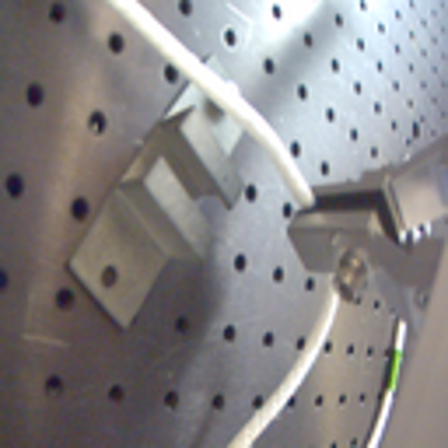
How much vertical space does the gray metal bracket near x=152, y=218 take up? 27 mm
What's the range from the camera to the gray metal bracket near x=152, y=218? 120 mm
